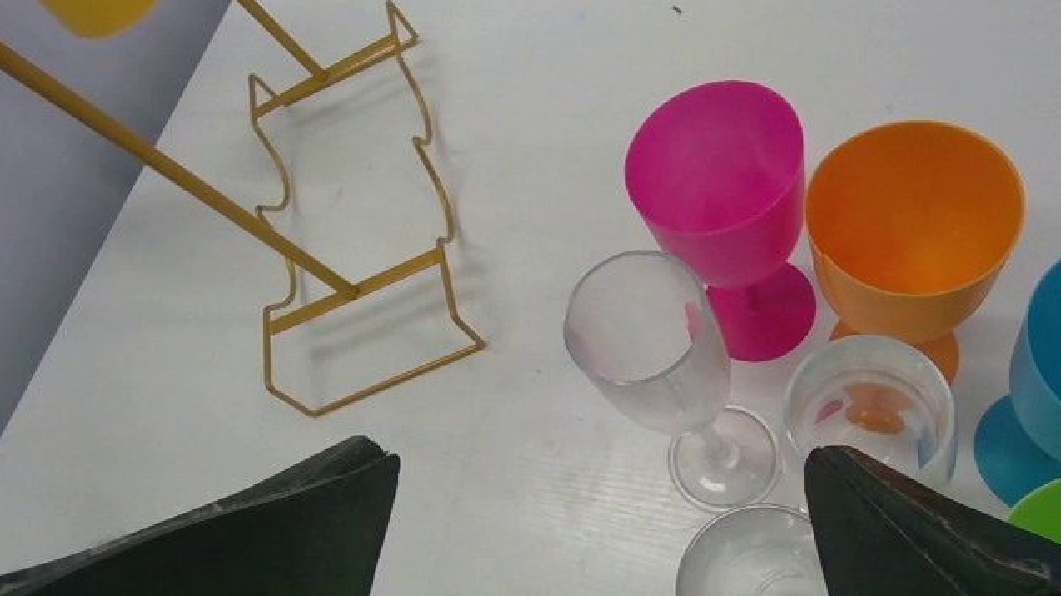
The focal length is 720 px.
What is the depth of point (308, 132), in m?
0.669
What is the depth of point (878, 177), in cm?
32.5
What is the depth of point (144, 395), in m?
0.610
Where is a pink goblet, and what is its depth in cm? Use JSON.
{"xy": [715, 160], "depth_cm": 37.7}
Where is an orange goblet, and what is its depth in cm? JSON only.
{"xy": [916, 198], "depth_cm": 33.2}
